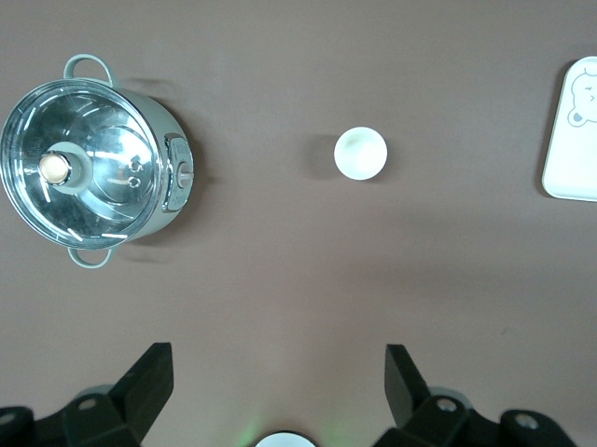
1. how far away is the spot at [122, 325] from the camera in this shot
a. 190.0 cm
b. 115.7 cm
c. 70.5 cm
c. 70.5 cm
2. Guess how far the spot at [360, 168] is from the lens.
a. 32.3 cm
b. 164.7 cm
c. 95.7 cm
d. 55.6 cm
d. 55.6 cm
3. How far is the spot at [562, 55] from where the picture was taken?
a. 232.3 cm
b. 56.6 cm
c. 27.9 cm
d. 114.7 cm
b. 56.6 cm
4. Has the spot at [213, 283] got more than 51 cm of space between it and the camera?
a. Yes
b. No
a. Yes
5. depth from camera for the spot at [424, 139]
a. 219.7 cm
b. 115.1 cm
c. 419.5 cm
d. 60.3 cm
d. 60.3 cm
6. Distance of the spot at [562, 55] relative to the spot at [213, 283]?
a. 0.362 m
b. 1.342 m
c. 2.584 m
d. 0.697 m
d. 0.697 m
